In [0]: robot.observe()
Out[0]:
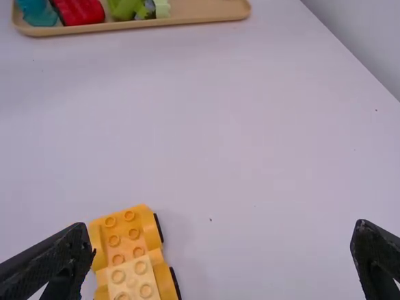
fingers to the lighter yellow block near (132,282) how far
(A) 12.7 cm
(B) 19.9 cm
(A) 12.7 cm
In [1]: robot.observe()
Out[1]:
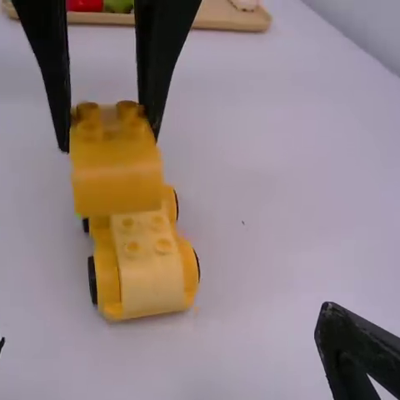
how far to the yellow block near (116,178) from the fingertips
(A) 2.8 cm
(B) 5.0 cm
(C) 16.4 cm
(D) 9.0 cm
(B) 5.0 cm
